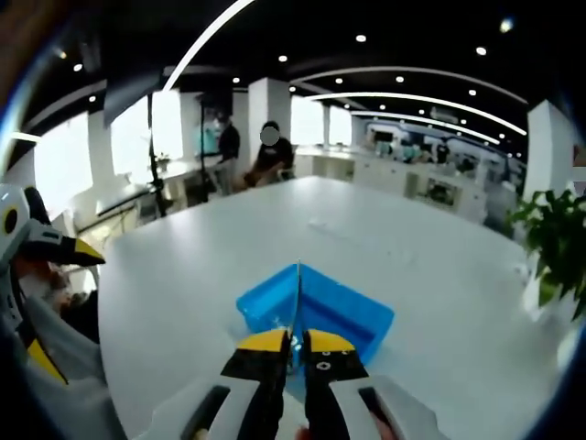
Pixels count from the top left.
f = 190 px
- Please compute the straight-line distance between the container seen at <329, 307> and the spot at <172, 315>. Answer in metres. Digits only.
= 0.254
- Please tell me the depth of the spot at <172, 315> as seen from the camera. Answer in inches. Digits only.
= 9.7
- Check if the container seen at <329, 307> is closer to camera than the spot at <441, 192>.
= Yes.
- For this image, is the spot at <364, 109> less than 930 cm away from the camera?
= Yes.
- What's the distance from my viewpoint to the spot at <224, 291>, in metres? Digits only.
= 0.308
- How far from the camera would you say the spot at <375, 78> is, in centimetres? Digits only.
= 274.8
